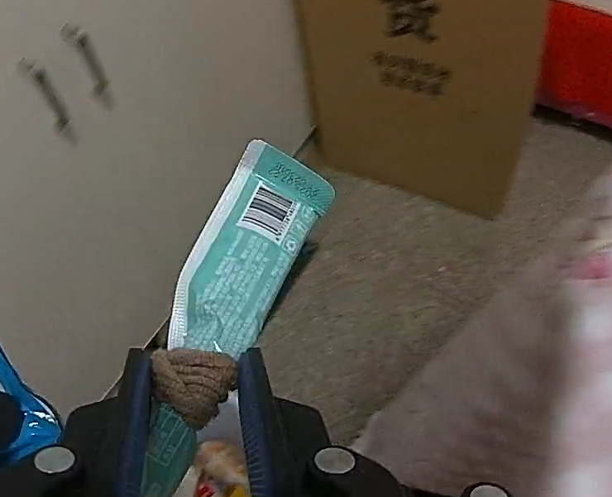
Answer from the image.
Determine the distance from the point at (118, 250) to the point at (192, 385). In mm, please. Number only.
647

the depth at the point at (118, 250) in mm? Number only.
713

What depth would a depth sensor at the camera report for the point at (227, 332) in mm? Number only.
126

Quick one: depth of the point at (112, 225) in mm? Number only.
682

Looking from the camera, how much further away is the point at (418, 100) than the point at (192, 385) in mm? Number only.
806

Which object lies further away from the lens, the point at (341, 100) or the point at (121, 251)?
point at (341, 100)

Estimate how far the point at (418, 100) lies from the point at (341, 100) in the physical scene. In mm, please. Number only.
172

